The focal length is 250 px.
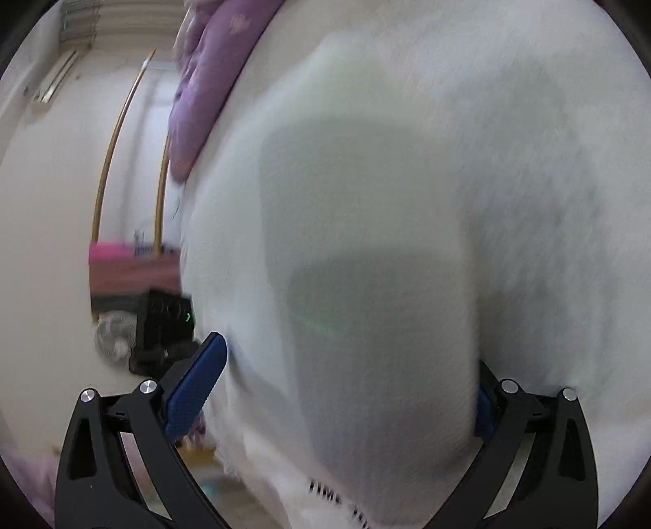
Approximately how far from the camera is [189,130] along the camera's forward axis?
52.2 cm

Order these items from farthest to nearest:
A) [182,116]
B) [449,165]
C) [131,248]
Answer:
[131,248] → [182,116] → [449,165]

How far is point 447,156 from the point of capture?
9.0cm

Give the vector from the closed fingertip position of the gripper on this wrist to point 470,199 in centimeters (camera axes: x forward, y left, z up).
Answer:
(-4.5, -5.6, 6.2)

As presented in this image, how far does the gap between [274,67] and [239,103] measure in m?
0.14

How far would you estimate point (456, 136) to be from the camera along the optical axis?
0.278 feet

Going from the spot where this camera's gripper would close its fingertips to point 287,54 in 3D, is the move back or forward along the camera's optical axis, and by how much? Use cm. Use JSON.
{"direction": "forward", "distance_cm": 7.9}

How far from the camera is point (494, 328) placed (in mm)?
78

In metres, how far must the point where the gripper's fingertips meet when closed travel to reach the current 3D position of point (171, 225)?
1.87

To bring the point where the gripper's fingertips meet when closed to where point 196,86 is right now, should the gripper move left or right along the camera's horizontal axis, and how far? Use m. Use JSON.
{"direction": "left", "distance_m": 0.290}

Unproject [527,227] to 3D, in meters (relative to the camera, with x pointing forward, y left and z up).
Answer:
(0.065, -0.070, 0.013)

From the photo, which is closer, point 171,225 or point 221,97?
point 221,97

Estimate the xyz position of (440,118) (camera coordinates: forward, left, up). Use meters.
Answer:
(0.090, -0.052, 0.066)

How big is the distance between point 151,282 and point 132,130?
1439 mm

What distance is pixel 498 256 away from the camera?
7.7 centimetres

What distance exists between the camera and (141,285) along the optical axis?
3.729ft

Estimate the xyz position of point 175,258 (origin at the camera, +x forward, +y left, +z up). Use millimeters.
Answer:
(1309, 898, 38)

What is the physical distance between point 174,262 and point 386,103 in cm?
151.9

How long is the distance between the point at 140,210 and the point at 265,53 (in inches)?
68.50

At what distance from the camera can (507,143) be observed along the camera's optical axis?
0.07 m

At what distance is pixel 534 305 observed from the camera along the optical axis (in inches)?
2.54

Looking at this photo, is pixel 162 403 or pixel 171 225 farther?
pixel 171 225

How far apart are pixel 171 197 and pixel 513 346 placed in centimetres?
205.3

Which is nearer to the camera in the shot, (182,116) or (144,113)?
(182,116)

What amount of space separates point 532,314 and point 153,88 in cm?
286.6

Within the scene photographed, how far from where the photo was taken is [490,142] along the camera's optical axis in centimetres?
7.3

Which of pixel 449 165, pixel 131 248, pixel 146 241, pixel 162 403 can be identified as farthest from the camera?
pixel 146 241
